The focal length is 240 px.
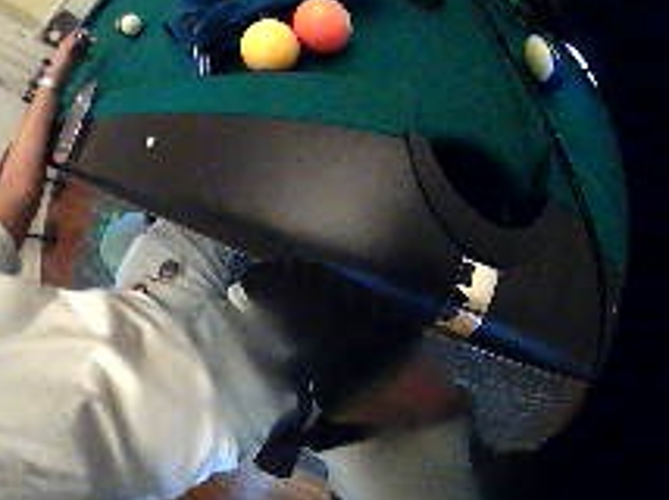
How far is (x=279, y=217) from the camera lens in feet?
0.53

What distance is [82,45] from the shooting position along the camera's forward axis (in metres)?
0.20

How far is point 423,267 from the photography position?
15.3 cm

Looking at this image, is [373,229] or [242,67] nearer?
[373,229]

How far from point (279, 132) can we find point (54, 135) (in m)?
0.52

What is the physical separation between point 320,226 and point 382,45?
0.710 ft

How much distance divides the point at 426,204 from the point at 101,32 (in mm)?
982

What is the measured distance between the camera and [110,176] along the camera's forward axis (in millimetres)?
187

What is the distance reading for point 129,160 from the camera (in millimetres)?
184

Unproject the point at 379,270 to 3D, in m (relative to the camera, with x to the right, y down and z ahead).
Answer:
(0.028, 0.012, 0.157)

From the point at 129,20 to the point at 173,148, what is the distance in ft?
1.40

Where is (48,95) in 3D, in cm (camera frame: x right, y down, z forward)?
(-53.3, -32.6, 18.1)

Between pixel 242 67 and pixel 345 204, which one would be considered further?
pixel 242 67

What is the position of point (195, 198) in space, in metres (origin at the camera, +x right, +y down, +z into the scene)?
(-0.109, -0.042, 0.170)

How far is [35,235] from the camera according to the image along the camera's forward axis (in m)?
1.03

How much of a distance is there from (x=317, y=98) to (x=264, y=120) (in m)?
0.04

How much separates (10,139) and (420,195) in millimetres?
3410

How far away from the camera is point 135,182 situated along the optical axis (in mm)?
180

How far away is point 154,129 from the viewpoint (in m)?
0.18

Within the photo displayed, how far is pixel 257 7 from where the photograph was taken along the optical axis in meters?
0.17
